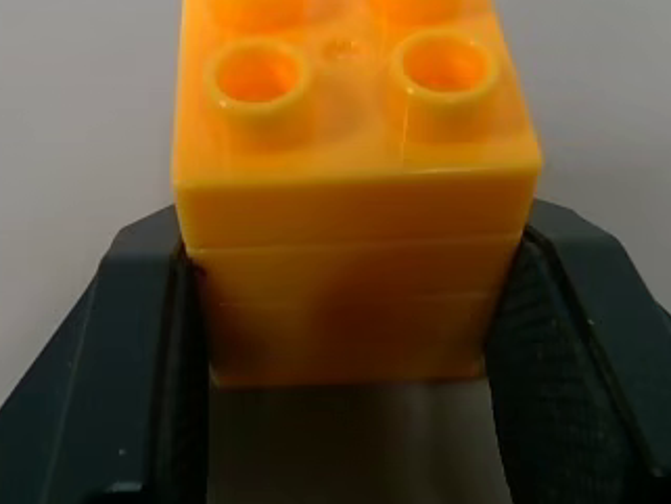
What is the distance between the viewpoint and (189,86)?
0.254 feet

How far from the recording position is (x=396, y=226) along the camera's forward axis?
0.076 m

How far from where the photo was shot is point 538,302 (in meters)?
0.075

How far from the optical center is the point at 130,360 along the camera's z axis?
6.4 centimetres

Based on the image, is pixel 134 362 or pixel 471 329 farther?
pixel 471 329

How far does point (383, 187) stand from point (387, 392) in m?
0.030

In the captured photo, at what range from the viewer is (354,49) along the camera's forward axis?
80 mm

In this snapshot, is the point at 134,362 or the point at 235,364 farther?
the point at 235,364

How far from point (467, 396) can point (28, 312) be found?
0.168ft

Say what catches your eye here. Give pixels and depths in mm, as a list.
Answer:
- orange cube [350, 147]: 73 mm

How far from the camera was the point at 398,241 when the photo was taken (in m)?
0.078

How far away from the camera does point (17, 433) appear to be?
0.063 metres

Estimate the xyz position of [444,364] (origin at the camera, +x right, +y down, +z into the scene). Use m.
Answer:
(0.011, 0.012, 0.090)

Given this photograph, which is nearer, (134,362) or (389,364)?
(134,362)

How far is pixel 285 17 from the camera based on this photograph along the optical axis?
0.080m

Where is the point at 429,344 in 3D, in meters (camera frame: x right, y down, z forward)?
(0.010, 0.010, 0.093)

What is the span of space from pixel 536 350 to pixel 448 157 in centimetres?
1.9

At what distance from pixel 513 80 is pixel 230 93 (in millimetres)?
26
